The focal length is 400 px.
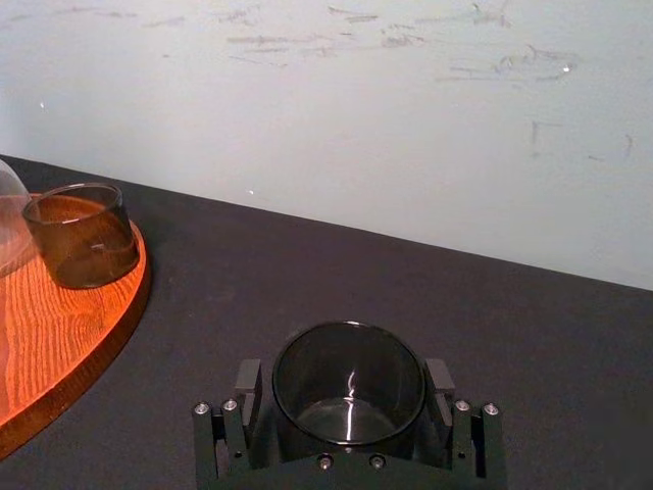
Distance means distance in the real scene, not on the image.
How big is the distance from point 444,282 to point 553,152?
0.418 feet

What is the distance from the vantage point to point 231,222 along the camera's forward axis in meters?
0.398

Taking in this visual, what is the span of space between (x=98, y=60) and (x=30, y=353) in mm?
321

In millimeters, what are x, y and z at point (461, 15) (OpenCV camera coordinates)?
(94, -166, 281)

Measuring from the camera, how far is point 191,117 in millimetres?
409

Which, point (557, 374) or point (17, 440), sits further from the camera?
point (557, 374)

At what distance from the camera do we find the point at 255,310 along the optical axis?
0.288 m

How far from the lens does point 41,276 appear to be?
1.027 ft

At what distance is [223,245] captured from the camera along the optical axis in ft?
1.186

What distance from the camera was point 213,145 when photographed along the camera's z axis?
1.361 ft

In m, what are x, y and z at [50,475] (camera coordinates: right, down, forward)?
(-0.132, 0.107, 0.190)

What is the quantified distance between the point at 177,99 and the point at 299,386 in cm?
33.5

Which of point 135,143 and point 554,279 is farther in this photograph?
point 135,143

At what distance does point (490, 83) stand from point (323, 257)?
18.6 centimetres

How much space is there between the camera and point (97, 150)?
1.587ft

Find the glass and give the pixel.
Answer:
(347, 360)

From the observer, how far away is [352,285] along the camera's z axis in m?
0.315
